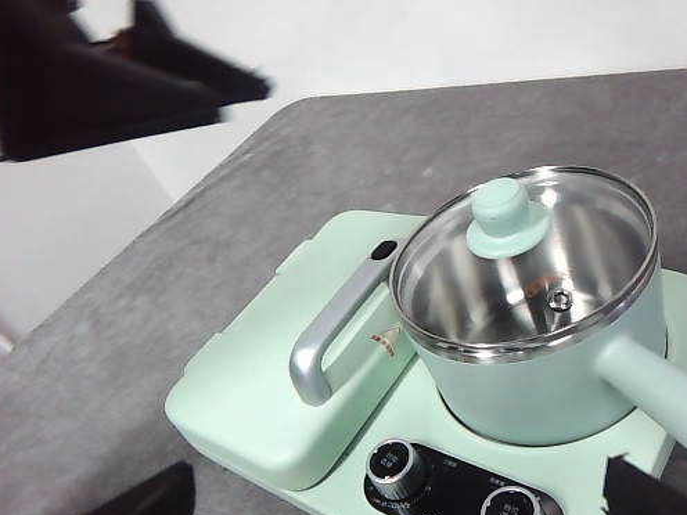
(1) If the image gets a direction arrow showing which way the lid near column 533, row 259 must move to reach the gripper, does it point left or right?
Solution: left
(2) Suppose the image is cut in two down the middle and only the right piece is saved. Is the lid in the saved piece?
Solution: yes
